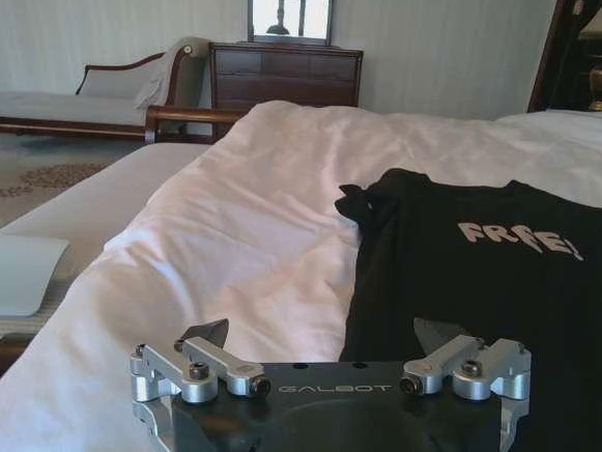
Checking: how far is the spot at pixel <357, 160> from my camera right now? Measure in meters. Number only.
0.891
Estimate the camera's range to the spot at pixel <297, 74>. Measure in meters. Number only.
3.092
Range to the spot at pixel <191, 397>? Measure in meters. Number only.
0.124
Verify: the spot at pixel <577, 379> has smaller depth from the camera than the spot at pixel <416, 56>. (yes/no)
yes
Using depth, how far is the spot at pixel <577, 379> from the spot at pixel <297, 74>? Measure in meters. Number only.
3.058
Taking 0.6 metres as the threshold, is the spot at pixel <284, 152> beyond it from the camera? (yes/no)
yes
Looking at this photo, what's the depth of the spot at pixel <278, 50>? Measure in meters. Number only.
3.035
